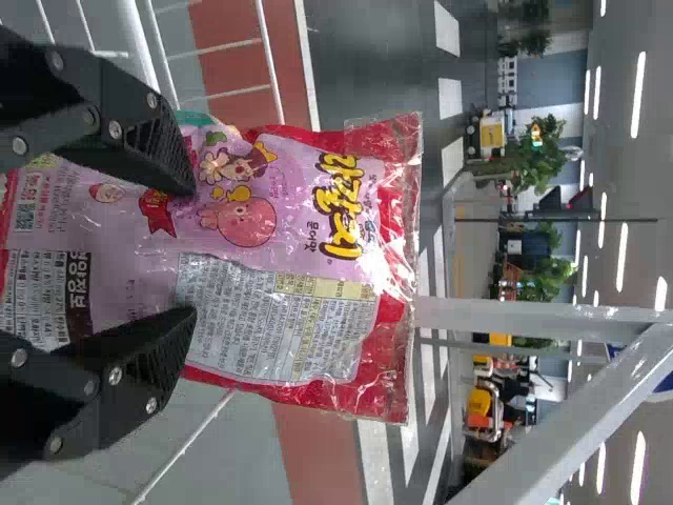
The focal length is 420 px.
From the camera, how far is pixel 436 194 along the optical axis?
5.07 m

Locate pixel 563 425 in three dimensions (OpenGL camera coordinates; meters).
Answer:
(0.086, -0.068, -0.159)

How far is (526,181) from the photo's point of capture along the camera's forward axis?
6.57 metres

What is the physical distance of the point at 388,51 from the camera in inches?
134.94

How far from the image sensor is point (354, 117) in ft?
9.57

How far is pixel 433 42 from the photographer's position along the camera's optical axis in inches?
183.25

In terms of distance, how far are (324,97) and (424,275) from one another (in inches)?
105.28

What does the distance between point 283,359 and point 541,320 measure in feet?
0.53

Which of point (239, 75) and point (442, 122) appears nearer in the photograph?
point (239, 75)

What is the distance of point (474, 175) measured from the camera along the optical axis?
6673 mm

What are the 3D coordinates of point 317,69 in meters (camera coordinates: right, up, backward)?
(-0.141, 1.053, -2.411)

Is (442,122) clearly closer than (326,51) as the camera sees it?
No

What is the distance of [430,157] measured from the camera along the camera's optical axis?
4768 millimetres

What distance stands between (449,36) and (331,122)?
11.784ft

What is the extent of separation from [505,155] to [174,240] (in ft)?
23.31

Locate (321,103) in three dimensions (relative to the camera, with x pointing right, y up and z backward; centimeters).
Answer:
(-11.9, 87.5, -246.8)

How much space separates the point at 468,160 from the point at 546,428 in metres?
7.02

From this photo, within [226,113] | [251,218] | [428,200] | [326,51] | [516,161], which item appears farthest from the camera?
[516,161]

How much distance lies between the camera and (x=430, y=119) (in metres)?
4.70

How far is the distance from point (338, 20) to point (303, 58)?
567 millimetres

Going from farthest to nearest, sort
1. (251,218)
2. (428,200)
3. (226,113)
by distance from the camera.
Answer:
(428,200), (226,113), (251,218)

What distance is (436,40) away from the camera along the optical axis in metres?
4.78

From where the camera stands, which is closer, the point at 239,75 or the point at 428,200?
the point at 239,75
